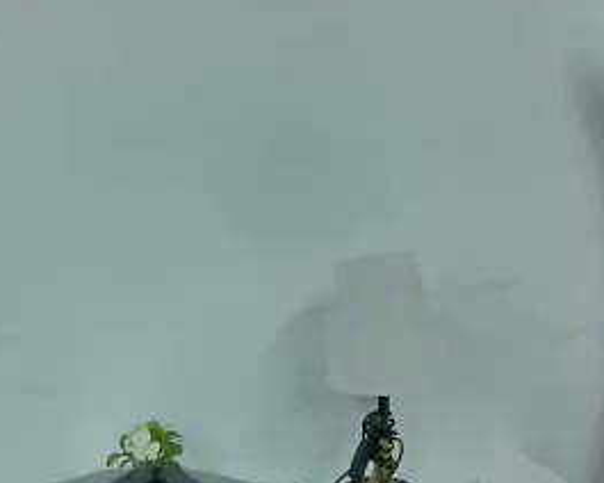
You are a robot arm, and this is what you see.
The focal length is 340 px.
In this picture, how far from the camera is the spot at pixel (85, 235), in cm?

About 58.0 cm.

In this picture, how far from the camera is the spot at pixel (374, 304), in cm?

About 45.7 cm.

In this picture, how far from the camera is the spot at pixel (256, 297), in cm?

About 59.7 cm.

In this picture, how far from the camera is the spot at pixel (103, 92), in cm?

About 63.1 cm.

In this picture, how far from the camera is the spot at pixel (201, 28), in cm?

About 67.4 cm.

In this picture, how far from the camera is the spot at pixel (67, 203), in cm?

About 58.6 cm.

What's the distance to the spot at pixel (142, 399) from the camera position, in cm?

About 54.4 cm.

How much is the distance from the spot at pixel (374, 304) to the spot at pixel (256, 297), in cm?

About 22.1 cm.

